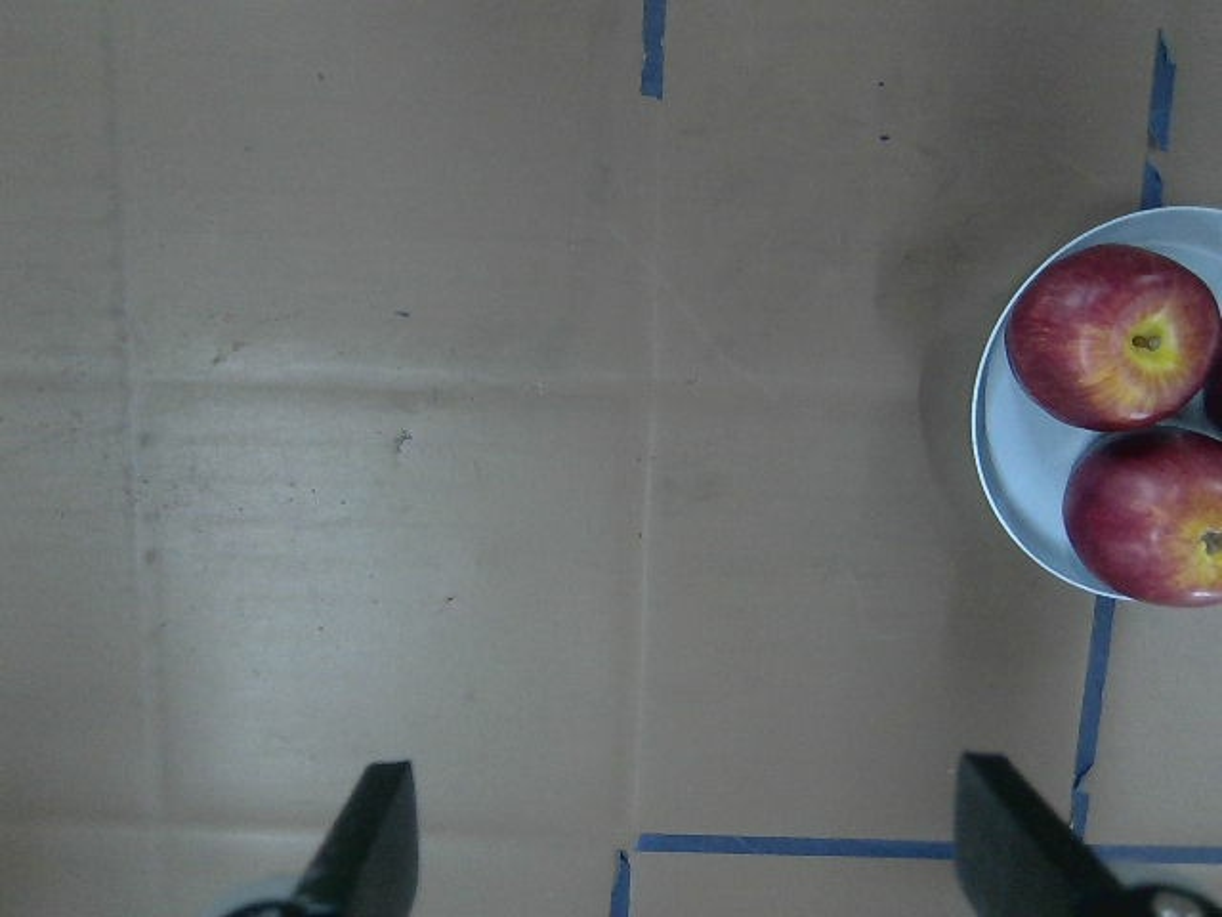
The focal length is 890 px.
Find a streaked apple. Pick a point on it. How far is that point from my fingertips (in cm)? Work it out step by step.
Where the fingertips would meet: pixel (680, 780), depth ≈ 16.0 cm
Streaked apple: pixel (1114, 335), depth ≈ 35.5 cm
Ahead = object depth - fingertip depth = 35.5 - 16.0 = 19.5 cm
Right of the fingertips ≈ 18.9 cm
Down from the fingertips ≈ -10.8 cm
Straight-line distance = sqrt(ahead^2 + right^2 + down^2) = sqrt(19.5^2 + 18.9^2 + (-10.8)^2) = 29.2 cm
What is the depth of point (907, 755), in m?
0.459
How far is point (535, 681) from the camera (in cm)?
45.1
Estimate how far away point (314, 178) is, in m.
0.412
